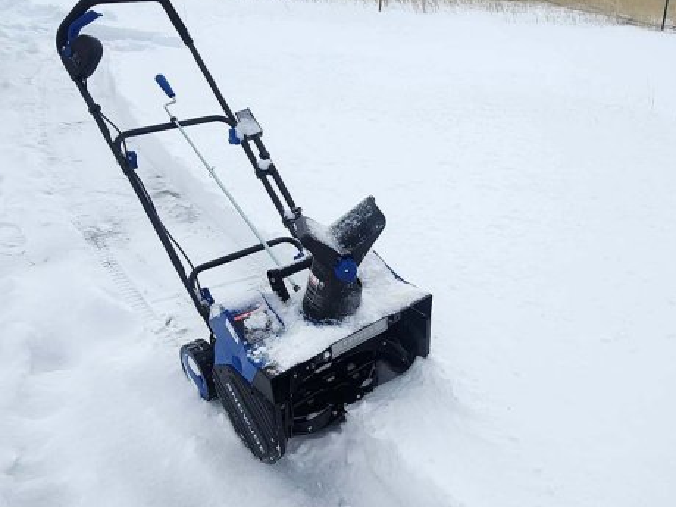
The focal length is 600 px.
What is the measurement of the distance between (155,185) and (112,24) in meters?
5.96

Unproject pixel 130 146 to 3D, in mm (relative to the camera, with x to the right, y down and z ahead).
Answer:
(-1690, -875, 4963)

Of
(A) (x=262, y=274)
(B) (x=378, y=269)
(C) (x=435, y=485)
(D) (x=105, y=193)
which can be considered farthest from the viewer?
(D) (x=105, y=193)

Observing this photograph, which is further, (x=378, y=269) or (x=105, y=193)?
(x=105, y=193)

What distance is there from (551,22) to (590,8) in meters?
5.45

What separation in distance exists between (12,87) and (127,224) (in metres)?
3.28

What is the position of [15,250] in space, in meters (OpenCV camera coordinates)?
(-1.81, -0.02, 3.46)

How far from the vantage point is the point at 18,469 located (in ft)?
7.19

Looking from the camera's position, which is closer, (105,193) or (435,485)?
(435,485)

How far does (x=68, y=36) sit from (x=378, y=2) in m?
13.5

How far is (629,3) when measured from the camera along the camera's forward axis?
20242 mm

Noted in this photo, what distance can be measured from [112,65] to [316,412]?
19.4ft

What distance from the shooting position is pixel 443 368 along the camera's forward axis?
97.9 inches

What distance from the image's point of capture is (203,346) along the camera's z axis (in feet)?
8.09

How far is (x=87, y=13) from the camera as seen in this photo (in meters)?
2.60

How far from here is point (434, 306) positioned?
292cm

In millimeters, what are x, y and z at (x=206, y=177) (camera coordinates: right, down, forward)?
(-908, -530, 4202)

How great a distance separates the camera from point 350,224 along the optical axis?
6.92ft

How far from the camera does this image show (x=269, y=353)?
6.65 feet

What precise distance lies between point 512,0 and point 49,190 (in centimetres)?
1751

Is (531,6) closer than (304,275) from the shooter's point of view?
No

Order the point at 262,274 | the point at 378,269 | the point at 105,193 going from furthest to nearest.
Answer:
the point at 105,193 → the point at 262,274 → the point at 378,269

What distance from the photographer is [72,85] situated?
6368 mm
